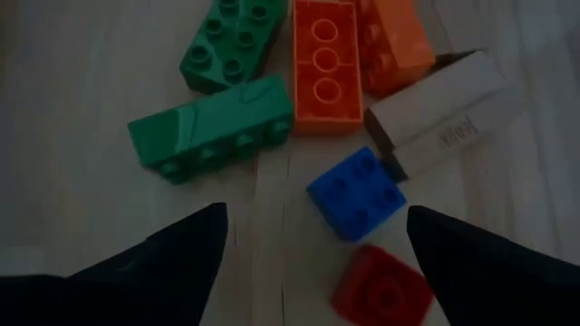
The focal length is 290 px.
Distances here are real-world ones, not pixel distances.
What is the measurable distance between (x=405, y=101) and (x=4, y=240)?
0.194m

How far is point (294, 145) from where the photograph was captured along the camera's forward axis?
15.3 centimetres

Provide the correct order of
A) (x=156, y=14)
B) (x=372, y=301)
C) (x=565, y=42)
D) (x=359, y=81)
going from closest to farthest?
(x=372, y=301) < (x=359, y=81) < (x=156, y=14) < (x=565, y=42)

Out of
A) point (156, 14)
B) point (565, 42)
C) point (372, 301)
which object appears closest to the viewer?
point (372, 301)

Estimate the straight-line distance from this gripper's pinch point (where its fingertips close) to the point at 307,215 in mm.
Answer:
37

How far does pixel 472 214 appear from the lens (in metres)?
0.155

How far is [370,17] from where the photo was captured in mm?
143

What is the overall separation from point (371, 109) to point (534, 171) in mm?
104

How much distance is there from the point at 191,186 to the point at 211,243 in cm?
5.0

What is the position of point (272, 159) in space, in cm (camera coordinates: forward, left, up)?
(15.0, 1.0, 0.2)

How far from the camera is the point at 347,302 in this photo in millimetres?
118

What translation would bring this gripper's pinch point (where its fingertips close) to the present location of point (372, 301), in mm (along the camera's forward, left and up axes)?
(8, -21, -36)

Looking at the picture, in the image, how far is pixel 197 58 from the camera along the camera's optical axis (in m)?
0.136

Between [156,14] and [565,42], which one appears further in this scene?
[565,42]

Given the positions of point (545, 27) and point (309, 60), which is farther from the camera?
point (545, 27)

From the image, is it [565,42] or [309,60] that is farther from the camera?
[565,42]

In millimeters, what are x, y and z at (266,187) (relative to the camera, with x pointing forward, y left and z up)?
(146, 13, -12)

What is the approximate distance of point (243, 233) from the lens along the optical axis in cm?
14.0

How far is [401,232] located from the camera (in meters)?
0.149

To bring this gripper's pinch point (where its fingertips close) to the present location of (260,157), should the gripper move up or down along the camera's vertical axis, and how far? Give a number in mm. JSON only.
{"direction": "up", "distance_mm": 22}

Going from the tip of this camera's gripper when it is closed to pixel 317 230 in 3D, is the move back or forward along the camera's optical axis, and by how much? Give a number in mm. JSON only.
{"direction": "forward", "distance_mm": 35}

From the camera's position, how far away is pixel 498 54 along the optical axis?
0.588 feet

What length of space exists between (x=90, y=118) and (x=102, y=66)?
2.9 cm

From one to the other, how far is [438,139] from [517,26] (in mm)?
119

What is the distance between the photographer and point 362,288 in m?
0.119

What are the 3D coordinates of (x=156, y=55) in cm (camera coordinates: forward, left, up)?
(15.5, 7.2, 5.8)
